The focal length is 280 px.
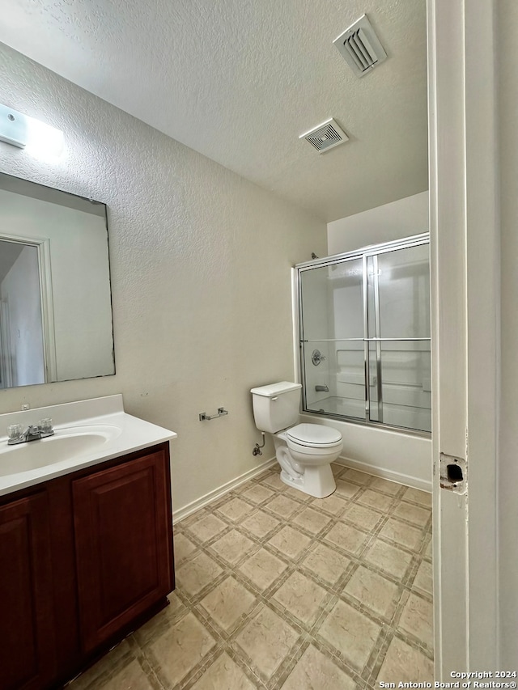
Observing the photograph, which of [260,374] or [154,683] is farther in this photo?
[260,374]

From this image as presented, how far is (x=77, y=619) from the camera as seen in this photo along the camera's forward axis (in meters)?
0.95

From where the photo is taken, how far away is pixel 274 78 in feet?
4.61

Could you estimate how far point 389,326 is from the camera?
8.36 ft

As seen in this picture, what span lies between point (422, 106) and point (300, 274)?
1.43 m

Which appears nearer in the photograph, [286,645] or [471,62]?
[471,62]

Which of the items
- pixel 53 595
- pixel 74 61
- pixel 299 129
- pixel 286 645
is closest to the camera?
pixel 53 595

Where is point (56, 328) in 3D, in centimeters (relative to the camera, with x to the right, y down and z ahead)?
(-99, -8, 137)

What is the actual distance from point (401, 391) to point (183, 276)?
218 centimetres

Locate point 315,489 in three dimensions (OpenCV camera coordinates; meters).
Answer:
(0.41, 1.05, 2.02)

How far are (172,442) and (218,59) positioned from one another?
80.5 inches

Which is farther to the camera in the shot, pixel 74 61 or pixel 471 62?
pixel 74 61

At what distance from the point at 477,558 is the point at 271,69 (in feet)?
6.33

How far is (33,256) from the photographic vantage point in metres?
1.32

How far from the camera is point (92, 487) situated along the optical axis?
974 millimetres

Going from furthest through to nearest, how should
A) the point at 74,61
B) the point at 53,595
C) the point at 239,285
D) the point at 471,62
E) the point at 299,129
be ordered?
the point at 239,285 → the point at 299,129 → the point at 74,61 → the point at 53,595 → the point at 471,62

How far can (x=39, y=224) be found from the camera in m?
1.33

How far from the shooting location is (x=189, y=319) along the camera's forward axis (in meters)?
1.87

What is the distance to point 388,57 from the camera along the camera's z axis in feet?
4.30

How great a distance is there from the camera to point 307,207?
278 centimetres

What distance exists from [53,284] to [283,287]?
5.87ft

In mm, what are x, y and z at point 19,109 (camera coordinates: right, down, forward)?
(-1094, -1073, 1273)

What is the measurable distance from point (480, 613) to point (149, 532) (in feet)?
3.60
